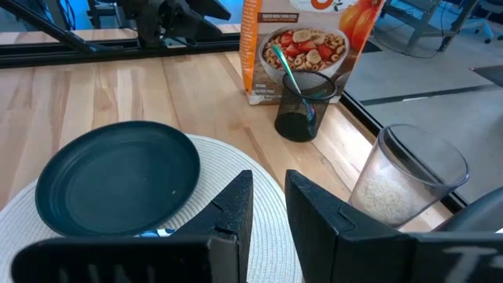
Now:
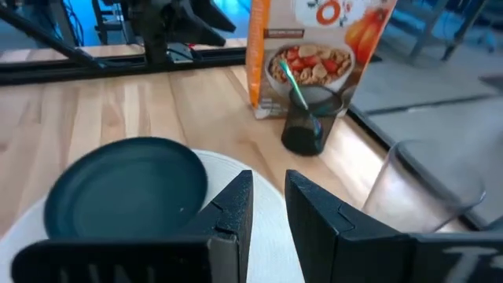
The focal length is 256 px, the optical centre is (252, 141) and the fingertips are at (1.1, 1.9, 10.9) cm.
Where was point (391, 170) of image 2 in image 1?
[380, 155]
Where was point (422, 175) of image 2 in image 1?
[410, 159]
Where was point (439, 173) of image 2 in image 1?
[426, 156]
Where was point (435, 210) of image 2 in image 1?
[421, 192]
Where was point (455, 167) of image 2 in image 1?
[442, 151]
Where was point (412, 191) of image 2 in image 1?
[399, 175]
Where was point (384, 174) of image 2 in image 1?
[373, 159]
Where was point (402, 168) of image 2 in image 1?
[391, 153]
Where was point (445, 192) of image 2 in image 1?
[431, 174]
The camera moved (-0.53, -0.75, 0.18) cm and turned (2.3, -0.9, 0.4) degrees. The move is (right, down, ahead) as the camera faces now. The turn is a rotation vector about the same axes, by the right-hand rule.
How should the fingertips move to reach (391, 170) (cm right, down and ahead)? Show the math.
Same point in image 1: (380, 155)
Lens distortion: small
Without the rotation = (380, 155) rotated by (-2.3, 0.9, -0.4) degrees = (386, 165)
Disparity in x = 386 - 391 = -5 px, too small to triangulate
Depth ≈ 25.4 cm
Right of the camera = (x - centre x) × depth / focal length = (391 - 252) × 25.4 / 256 = 13.8 cm
Down from the camera = (y - centre y) × depth / focal length = (170 - 141) × 25.4 / 256 = 2.9 cm
Offset = (right, down, depth) - fingertips = (13.8, 2.9, 25.4) - (1.1, 1.9, 10.9) = (12.7, 1.0, 14.5) cm
Would the fingertips close on that exact spot? no
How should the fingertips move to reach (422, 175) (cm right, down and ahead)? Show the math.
Same point in image 1: (410, 159)
Lens distortion: small
Without the rotation = (410, 159) rotated by (-2.3, 0.9, -0.4) degrees = (416, 168)
Disparity in y = 168 - 175 = -7 px, too small to triangulate
Depth ≈ 26.8 cm
Right of the camera ≈ 18.0 cm
Down from the camera ≈ 3.6 cm
Offset = (right, down, depth) - fingertips = (18.0, 3.6, 26.8) - (1.1, 1.9, 10.9) = (16.9, 1.7, 15.9) cm
Would the fingertips close on that exact spot? no
